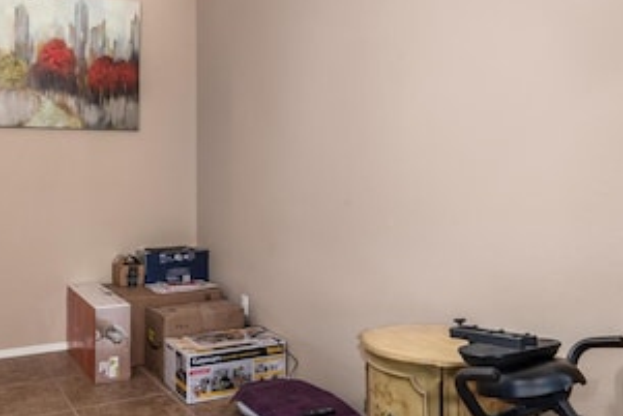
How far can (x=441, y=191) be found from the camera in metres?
2.58

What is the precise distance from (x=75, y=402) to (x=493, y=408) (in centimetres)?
227

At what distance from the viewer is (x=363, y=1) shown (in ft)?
9.53

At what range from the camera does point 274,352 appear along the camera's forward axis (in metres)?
3.54

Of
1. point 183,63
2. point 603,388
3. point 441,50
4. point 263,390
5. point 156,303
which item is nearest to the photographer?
point 603,388

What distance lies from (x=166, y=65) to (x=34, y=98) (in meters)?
1.02

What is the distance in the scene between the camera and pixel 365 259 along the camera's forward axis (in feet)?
9.86

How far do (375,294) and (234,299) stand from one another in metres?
1.44

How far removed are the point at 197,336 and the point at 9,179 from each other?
5.50 ft

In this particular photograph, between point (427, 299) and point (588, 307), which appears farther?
point (427, 299)

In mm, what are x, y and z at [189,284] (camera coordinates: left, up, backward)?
(870, -529, -4184)

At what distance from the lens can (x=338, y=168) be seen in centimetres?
314

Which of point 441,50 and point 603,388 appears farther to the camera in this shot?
point 441,50

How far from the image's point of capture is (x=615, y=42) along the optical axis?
6.49 feet

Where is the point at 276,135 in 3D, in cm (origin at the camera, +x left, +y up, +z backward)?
(23, 44, -362)

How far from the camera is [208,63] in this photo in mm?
4364

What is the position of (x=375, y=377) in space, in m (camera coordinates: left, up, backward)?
(-0.21, -0.60, -2.24)

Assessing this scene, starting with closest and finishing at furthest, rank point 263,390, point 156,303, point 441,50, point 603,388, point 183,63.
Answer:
1. point 603,388
2. point 441,50
3. point 263,390
4. point 156,303
5. point 183,63

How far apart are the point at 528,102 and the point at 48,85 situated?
3.13 meters

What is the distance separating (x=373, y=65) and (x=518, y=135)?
33.6 inches

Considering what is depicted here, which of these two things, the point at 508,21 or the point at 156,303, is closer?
the point at 508,21

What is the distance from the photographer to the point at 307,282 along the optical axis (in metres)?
3.43

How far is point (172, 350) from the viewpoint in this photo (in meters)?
3.47
